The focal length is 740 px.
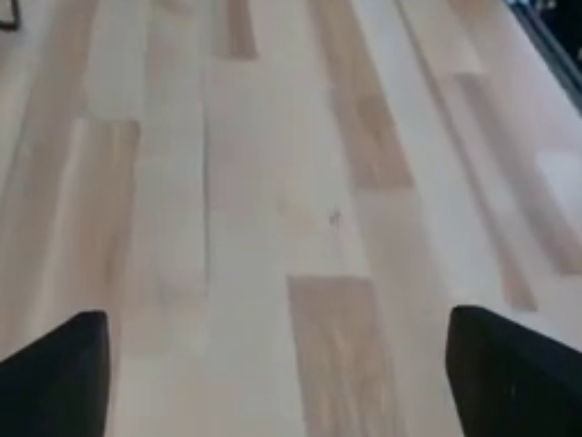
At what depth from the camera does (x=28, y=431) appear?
6.9 cm

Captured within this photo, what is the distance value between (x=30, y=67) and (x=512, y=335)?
50.7 centimetres

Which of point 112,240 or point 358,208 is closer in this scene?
point 112,240

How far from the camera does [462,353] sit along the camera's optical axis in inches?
4.13

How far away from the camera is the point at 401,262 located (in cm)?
42.9

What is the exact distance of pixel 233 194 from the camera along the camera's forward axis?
1.494 feet

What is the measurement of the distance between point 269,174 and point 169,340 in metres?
0.15

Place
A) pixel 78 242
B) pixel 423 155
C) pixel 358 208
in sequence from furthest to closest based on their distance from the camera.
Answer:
pixel 423 155, pixel 358 208, pixel 78 242

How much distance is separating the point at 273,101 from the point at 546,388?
46.6cm

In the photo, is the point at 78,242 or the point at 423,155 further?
the point at 423,155

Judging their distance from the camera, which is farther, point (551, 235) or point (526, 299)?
point (551, 235)

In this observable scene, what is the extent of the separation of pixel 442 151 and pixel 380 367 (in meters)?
0.19

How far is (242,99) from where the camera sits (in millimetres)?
533

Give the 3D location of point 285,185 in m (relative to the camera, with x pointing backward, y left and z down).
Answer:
(-0.469, 0.005, -0.021)

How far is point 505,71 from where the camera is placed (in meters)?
0.60

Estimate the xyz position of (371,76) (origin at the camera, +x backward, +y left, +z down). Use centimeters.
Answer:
(-57.6, -6.0, -10.9)

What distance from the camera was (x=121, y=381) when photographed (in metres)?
0.35

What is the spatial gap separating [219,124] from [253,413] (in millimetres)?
229

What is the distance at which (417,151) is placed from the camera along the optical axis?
509 millimetres

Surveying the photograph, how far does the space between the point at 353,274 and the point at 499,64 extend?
277 mm

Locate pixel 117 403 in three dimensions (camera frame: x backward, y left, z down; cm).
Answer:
(-33.7, 8.2, 8.7)

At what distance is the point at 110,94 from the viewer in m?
0.52

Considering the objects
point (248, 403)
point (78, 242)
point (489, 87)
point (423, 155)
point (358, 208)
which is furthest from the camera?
point (489, 87)
